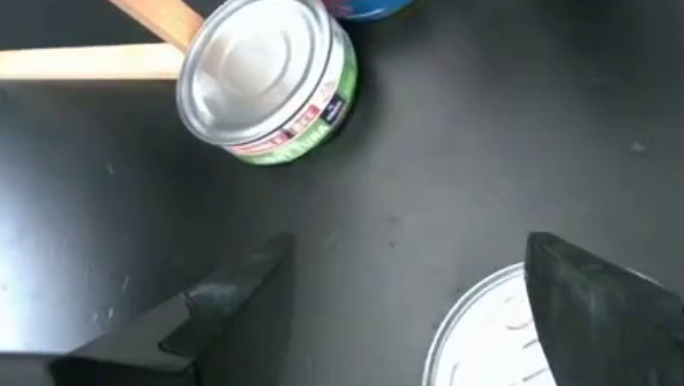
Depth of the spot at (527, 77) from the viewer?
Options: 0.138 m | 0.218 m
-> 0.218 m
What distance separates the green can located at (266, 68) from the camera?
Options: 0.238 m | 0.372 m
-> 0.238 m
Say the depth of the spot at (465, 128).
Options: 0.223 m | 0.390 m | 0.681 m
-> 0.223 m
What depth does the camera see the spot at (64, 287) at?
Options: 1.023 m | 0.298 m | 0.552 m
-> 0.298 m
How far is the spot at (547, 266) from where the picture was taken?
Options: 0.095 m | 0.445 m | 0.963 m | 0.205 m
-> 0.095 m
